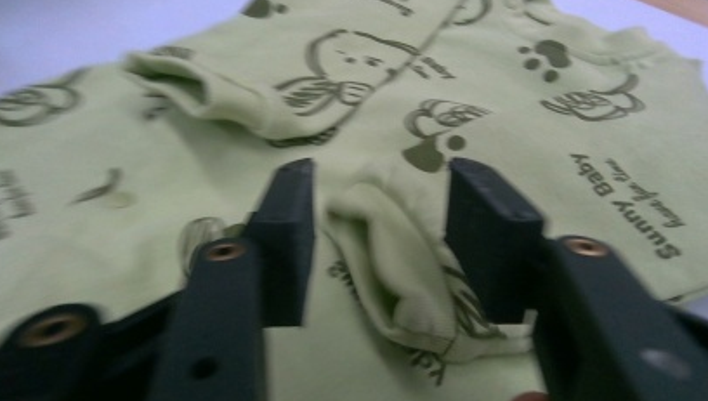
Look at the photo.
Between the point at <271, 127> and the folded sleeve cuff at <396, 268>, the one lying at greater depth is the point at <271, 127>.
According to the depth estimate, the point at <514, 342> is 113 millimetres from the camera.
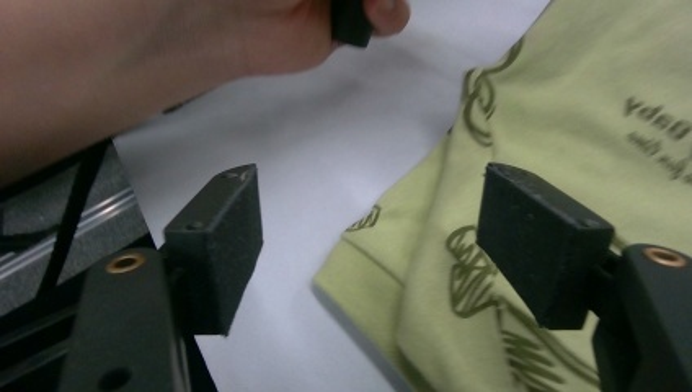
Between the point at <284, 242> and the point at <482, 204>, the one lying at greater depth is the point at <284, 242>.
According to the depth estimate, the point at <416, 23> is 250 millimetres from the camera.
